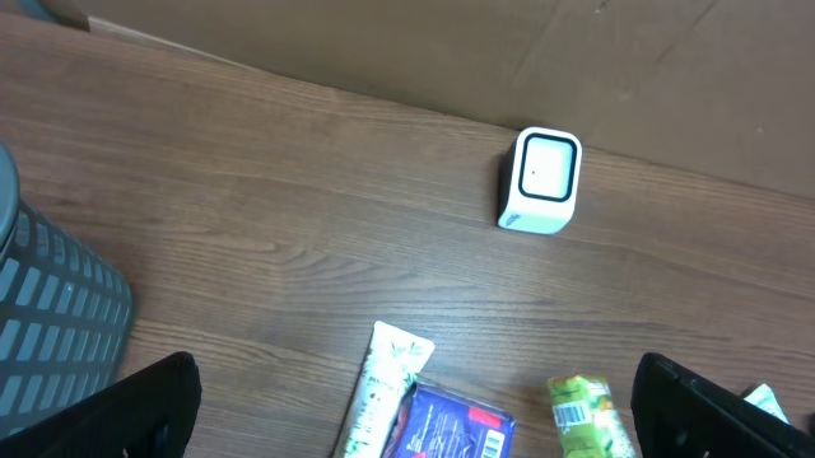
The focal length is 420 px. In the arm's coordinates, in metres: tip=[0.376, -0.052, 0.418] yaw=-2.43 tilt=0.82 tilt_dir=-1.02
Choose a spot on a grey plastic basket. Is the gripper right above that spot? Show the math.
Grey plastic basket: pixel (66, 299)
Going straight down, the gripper lands at: (347, 377)
Offset right in the picture ~ -0.233 m
Offset up in the picture ~ 0.056 m
Picture right, in the arm's axes = (cos(yaw), sin(yaw)) = (cos(-2.43), sin(-2.43)) = (-0.757, -0.653)
Picture up, in the arm's axes = (-sin(yaw), cos(yaw)) = (0.653, -0.757)
Move = offset right * picture right + offset up * picture up = -0.233 * (-0.757, -0.653) + 0.056 * (0.653, -0.757) = (0.213, 0.110) m
New position = tip + move = (0.376, -0.052) + (0.213, 0.110) = (0.589, 0.058) m
Distance to move = sqrt(0.213**2 + 0.110**2) = 0.240 m
Lined up (within 0.02 m)? 0.240 >= 0.02, so no
